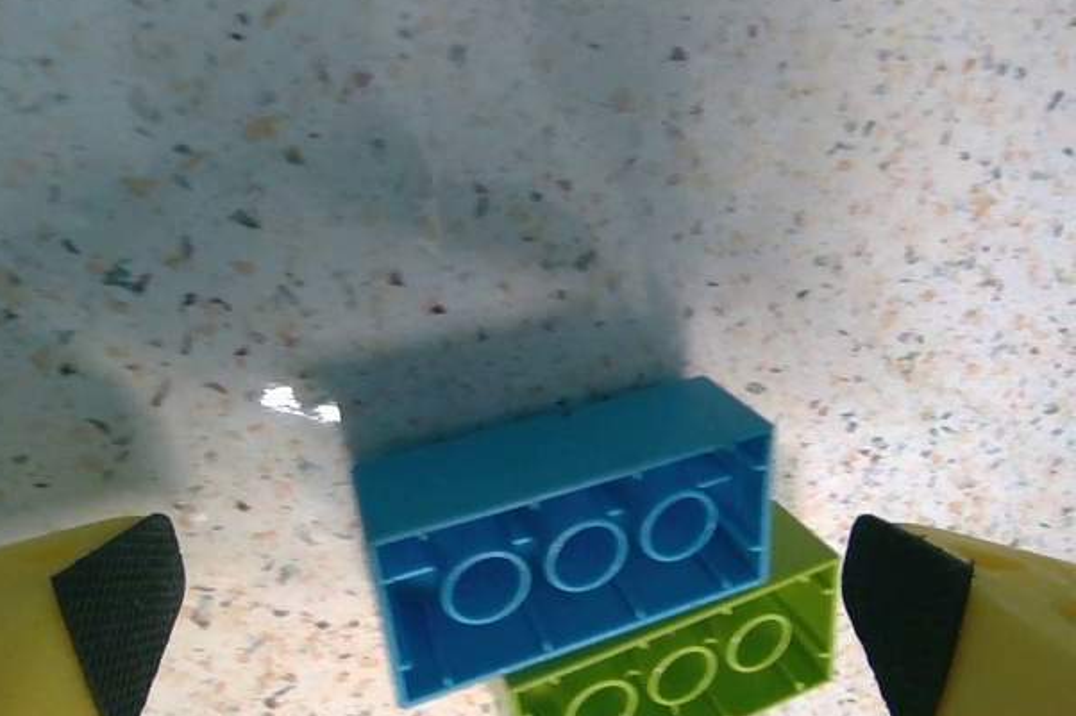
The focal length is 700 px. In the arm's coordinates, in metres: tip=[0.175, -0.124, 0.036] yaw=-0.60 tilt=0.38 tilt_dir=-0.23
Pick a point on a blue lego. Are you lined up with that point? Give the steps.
Blue lego: at (567, 534)
Spot straight below the gripper: (495, 522)
Gap right in the image: about 0.010 m
Gap up in the image: about -0.003 m
Image right, in the arm's axes = (cos(yaw), sin(yaw)) = (cos(-0.60), sin(-0.60)) = (0.825, -0.565)
Image up, in the arm's axes = (-sin(yaw), cos(yaw)) = (0.565, 0.825)
Move = gap right * image right + gap up * image up = 0.010 * (0.825, -0.565) + (-0.003) * (0.565, 0.825) = (0.007, -0.008) m
Goal = tip + move = (0.175, -0.124) + (0.007, -0.008) = (0.182, -0.132) m
Distance to move = sqrt(0.007^2 + (-0.008)^2) = 0.011 m
Lined up (within 0.02 m)? 0.011 < 0.02, so yes
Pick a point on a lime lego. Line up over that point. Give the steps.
Lime lego: at (694, 670)
Spot straight below the gripper: (495, 522)
Gap right in the image: about 0.039 m
Gap up in the image: about -0.043 m
Image right, in the arm's axes = (cos(yaw), sin(yaw)) = (cos(-0.60), sin(-0.60)) = (0.825, -0.565)
Image up, in the arm's axes = (-sin(yaw), cos(yaw)) = (0.565, 0.825)
Move = gap right * image right + gap up * image up = 0.039 * (0.825, -0.565) + (-0.043) * (0.565, 0.825) = (0.008, -0.058) m
Goal = tip + move = (0.175, -0.124) + (0.008, -0.058) = (0.183, -0.182) m
Distance to move = sqrt(0.008^2 + (-0.058)^2) = 0.059 m
Lined up before the move (within 0.02 m)? 0.059 >= 0.02, so no
